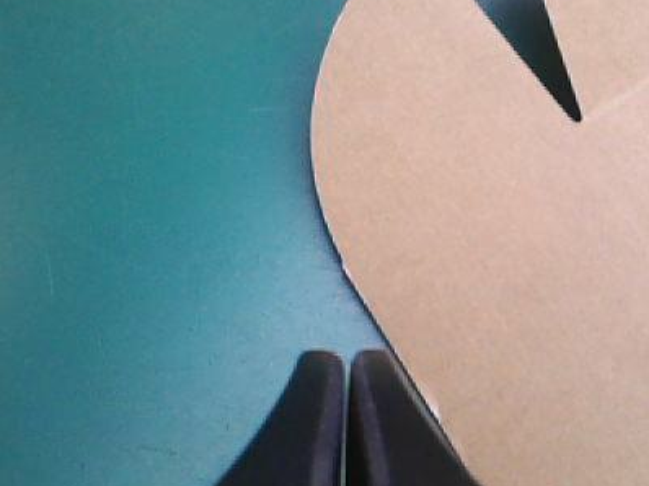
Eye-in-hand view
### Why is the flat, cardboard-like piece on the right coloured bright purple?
It is light brown, not purple.

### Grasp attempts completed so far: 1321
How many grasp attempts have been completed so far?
A total of 1321 grasp attempts have been completed so far.

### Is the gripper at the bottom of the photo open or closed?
The gripper is closed, or very nearly so, with its two fingers side by side.

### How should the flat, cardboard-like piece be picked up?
Gently by its edge, without bending it.

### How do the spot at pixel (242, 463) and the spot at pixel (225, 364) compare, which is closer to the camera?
the spot at pixel (242, 463)

